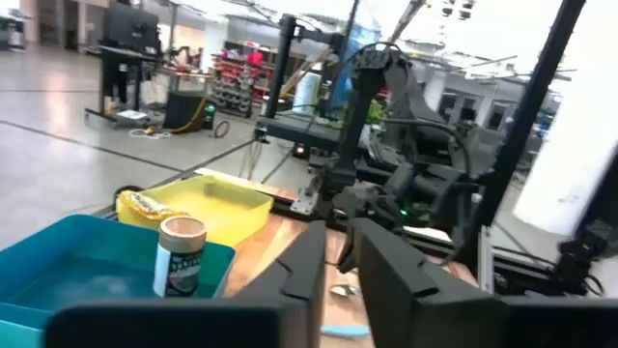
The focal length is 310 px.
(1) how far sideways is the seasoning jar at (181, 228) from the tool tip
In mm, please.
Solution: For the seasoning jar at (181, 228): 183 mm left.
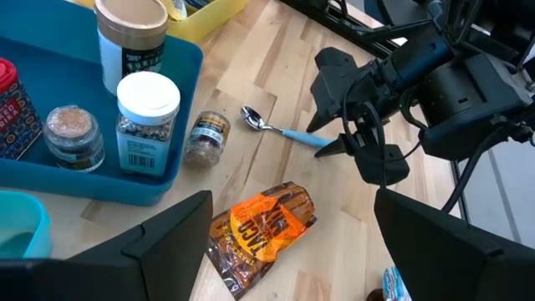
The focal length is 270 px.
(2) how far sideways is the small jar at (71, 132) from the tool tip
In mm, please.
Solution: For the small jar at (71, 132): 169 mm left.
